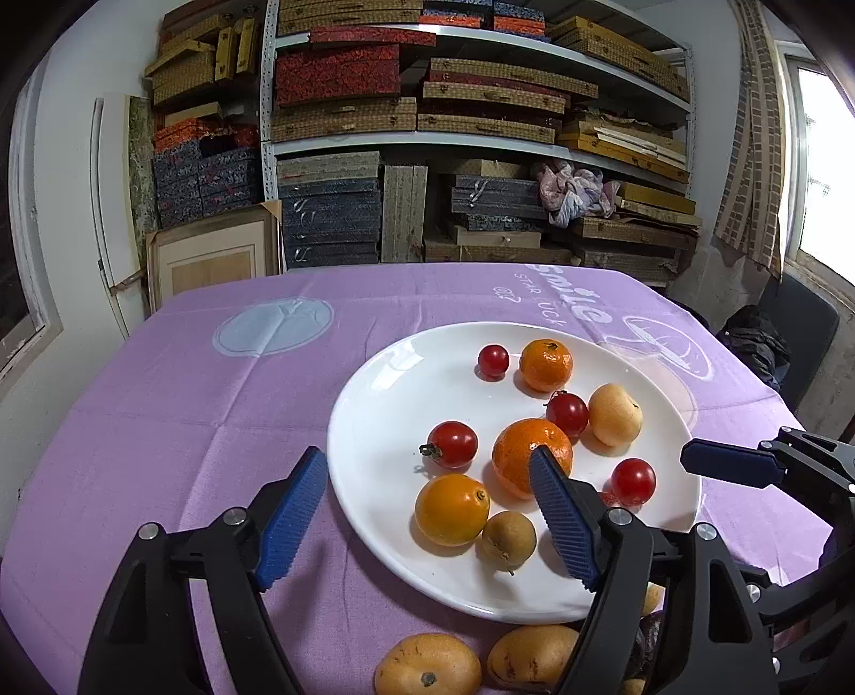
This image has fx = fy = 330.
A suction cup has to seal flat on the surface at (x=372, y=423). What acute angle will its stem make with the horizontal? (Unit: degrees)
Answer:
roughly 48 deg
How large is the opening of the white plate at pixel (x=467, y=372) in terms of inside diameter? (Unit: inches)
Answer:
roughly 9.8in
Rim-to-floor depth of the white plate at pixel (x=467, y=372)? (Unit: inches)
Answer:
roughly 1.2in
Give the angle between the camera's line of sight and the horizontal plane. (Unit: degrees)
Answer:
roughly 32 deg
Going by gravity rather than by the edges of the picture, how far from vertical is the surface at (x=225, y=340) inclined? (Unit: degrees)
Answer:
roughly 90 deg
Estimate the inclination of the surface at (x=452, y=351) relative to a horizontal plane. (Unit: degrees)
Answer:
roughly 44 deg
